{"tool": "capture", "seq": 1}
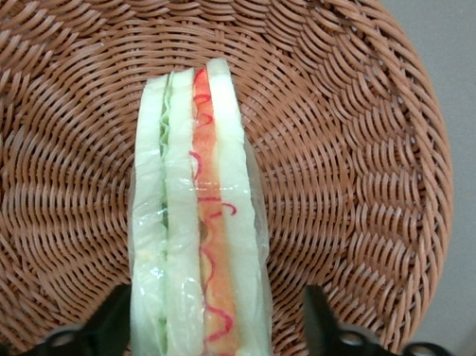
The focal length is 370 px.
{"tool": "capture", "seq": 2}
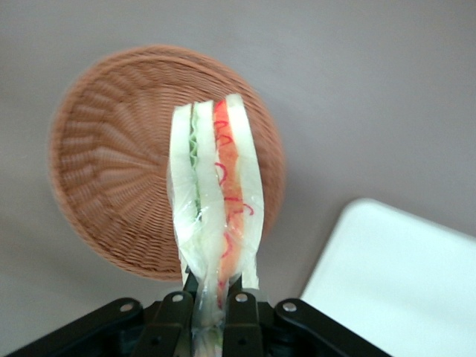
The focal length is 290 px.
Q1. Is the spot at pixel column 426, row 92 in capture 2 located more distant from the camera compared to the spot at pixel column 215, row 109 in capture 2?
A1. yes

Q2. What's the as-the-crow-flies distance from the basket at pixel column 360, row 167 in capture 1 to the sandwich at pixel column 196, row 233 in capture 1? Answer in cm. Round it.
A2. 12 centimetres

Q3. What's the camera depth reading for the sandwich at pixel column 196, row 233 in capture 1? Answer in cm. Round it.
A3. 14 centimetres

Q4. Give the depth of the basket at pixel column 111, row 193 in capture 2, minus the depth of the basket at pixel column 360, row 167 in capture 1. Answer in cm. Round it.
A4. 19 centimetres

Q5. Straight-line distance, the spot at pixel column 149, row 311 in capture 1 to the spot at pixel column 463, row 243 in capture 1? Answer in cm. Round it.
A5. 22 centimetres

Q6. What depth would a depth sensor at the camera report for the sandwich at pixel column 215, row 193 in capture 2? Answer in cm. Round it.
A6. 14 centimetres

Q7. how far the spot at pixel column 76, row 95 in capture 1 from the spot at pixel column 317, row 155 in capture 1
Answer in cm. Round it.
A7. 15 centimetres

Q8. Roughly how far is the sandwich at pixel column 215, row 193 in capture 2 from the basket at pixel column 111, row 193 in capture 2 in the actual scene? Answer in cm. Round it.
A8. 31 centimetres

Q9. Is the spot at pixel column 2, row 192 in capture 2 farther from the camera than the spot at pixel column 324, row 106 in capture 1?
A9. yes

